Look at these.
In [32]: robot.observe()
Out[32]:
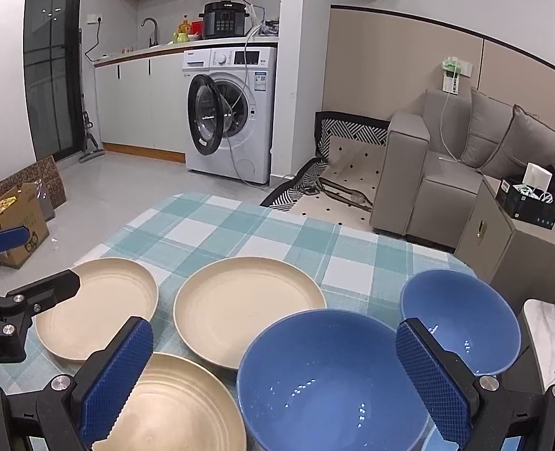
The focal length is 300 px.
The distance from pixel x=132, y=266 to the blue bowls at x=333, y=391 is 33.7 cm.
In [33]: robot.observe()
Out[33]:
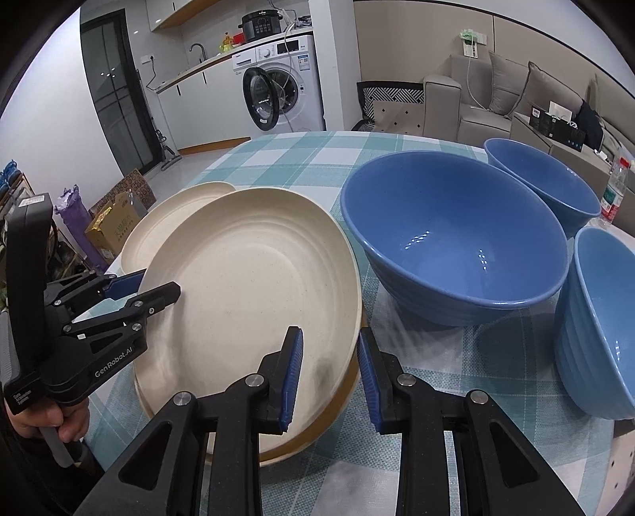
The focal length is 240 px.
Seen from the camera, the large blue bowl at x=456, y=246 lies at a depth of 20.0 cm.
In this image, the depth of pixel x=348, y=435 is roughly 13.3 cm.
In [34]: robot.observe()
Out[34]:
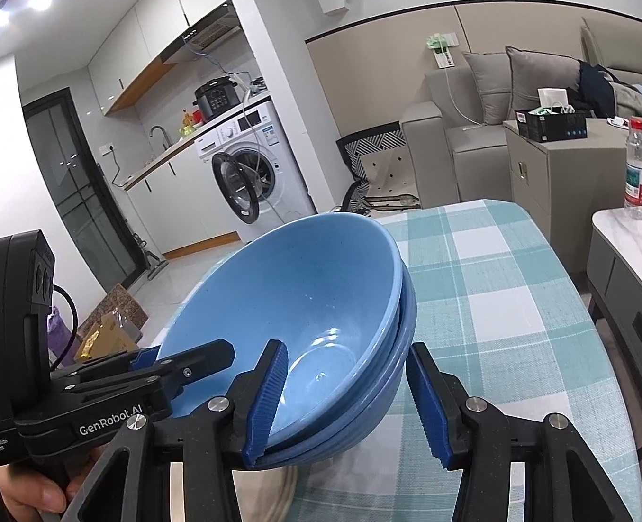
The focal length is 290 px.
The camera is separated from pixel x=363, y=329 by 18.0 cm.
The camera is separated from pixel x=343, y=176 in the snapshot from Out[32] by 201.4 cm.
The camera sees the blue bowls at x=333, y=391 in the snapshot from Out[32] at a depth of 26.7 cm.
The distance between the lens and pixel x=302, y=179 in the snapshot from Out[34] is 169.0 cm.
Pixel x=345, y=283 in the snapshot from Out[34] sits 19.5 cm from the camera.
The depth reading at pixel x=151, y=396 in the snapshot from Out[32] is 25.6 cm.
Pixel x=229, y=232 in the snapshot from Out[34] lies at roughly 218.2 cm from the camera.
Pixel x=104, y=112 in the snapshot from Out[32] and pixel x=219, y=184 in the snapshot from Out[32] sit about 148.7 cm from each other.
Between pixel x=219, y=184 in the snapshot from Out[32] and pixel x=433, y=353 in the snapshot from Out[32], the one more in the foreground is pixel x=433, y=353 in the snapshot from Out[32].
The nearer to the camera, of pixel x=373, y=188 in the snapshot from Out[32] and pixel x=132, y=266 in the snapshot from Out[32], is pixel x=132, y=266 in the snapshot from Out[32].
